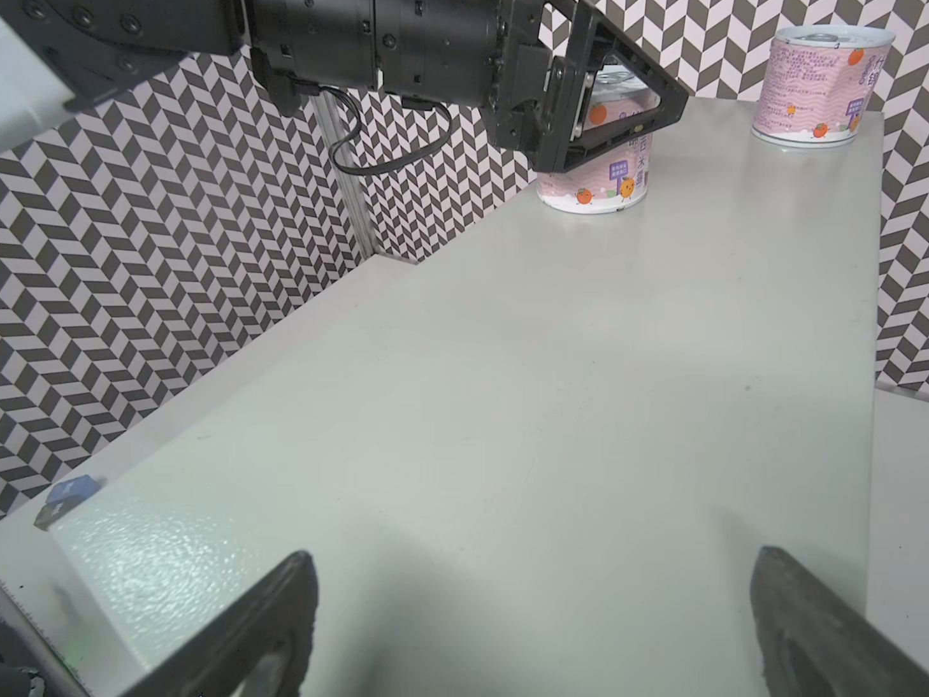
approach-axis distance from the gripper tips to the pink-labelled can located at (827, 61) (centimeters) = 25.7
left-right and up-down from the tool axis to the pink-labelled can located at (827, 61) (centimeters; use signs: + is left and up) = [-19.7, 11.3]
